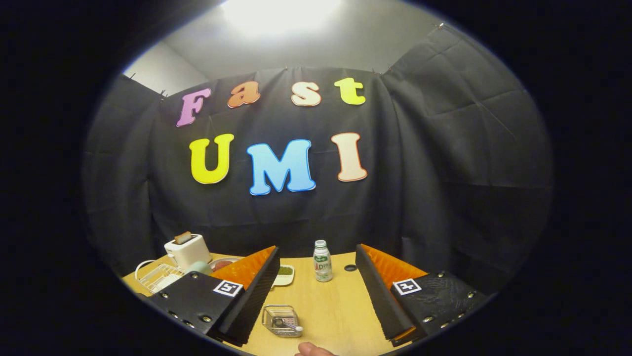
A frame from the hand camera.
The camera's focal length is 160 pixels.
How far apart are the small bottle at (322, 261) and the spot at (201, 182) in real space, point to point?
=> 30.5 in
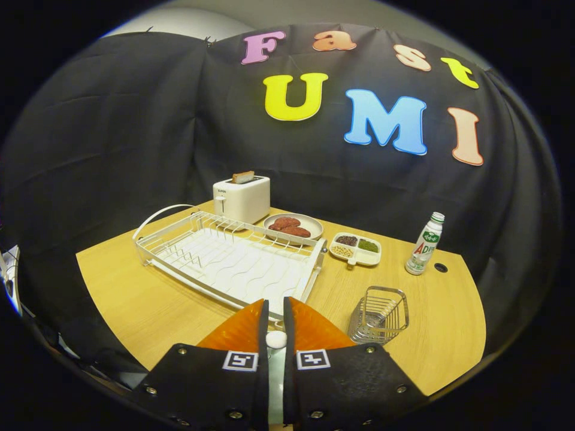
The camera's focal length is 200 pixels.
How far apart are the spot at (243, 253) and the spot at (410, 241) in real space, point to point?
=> 27.4 in
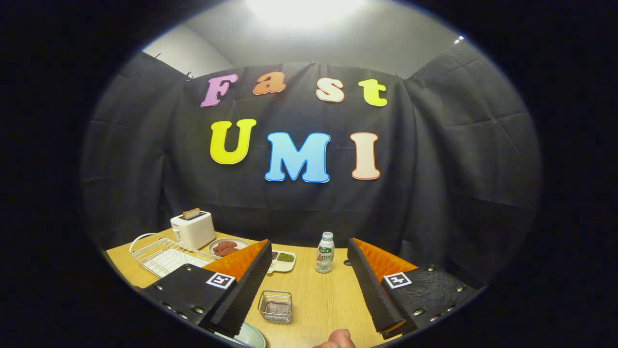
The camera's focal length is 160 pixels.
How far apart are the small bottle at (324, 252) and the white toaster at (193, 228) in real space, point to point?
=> 21.1 in
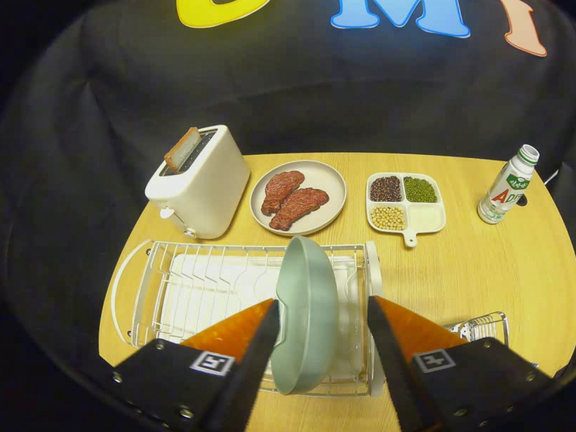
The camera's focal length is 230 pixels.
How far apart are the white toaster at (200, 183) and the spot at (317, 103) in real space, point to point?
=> 14.7 in
